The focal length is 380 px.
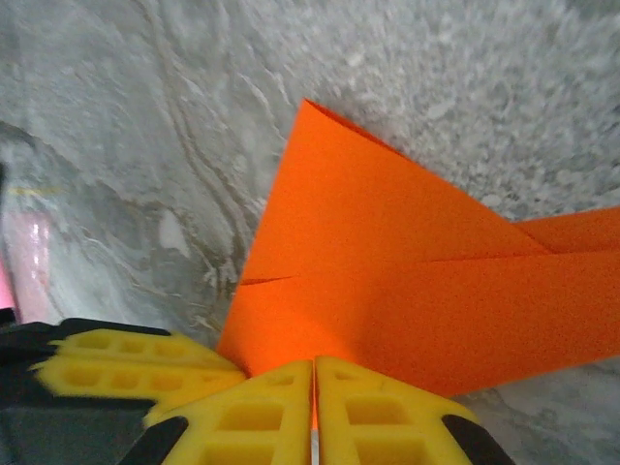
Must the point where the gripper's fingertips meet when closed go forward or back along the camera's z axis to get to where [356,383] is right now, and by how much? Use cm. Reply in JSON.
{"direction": "back", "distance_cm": 1.8}

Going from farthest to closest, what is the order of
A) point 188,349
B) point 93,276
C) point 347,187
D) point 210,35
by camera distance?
point 93,276 → point 188,349 → point 210,35 → point 347,187

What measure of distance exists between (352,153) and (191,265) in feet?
0.288

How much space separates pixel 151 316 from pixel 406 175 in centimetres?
14.9

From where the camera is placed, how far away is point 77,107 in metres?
0.185

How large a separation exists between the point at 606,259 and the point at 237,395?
69 millimetres

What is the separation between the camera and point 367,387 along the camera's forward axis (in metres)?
0.074

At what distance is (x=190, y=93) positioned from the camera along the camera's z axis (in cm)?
12.5

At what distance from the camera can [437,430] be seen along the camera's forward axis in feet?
0.193

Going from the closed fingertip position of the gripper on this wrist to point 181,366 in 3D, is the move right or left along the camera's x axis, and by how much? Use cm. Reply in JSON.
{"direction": "left", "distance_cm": 4.4}

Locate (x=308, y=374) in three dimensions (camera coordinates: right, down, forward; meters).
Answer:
(-0.001, 0.030, 0.080)

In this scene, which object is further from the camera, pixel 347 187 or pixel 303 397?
pixel 347 187

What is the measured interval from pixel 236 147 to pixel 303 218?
34mm

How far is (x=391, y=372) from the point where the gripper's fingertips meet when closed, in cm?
1.9

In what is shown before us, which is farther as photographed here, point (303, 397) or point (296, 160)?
point (296, 160)

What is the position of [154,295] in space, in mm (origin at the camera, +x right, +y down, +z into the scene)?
(-73, 29, 175)

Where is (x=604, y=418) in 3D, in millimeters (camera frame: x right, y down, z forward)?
(53, 33, 68)

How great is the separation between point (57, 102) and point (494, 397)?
23.7 cm

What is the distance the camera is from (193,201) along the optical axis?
13.8cm

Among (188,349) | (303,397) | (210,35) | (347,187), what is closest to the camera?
(303,397)

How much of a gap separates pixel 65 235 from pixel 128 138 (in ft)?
0.398

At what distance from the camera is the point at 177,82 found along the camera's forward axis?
128 millimetres

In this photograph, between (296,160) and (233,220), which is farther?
(233,220)

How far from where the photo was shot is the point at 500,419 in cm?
8.0

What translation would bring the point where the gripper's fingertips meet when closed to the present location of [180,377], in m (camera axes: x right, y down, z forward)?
(-0.043, 0.011, 0.028)

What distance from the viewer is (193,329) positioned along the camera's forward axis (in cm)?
15.8

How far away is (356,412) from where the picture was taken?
0.235ft
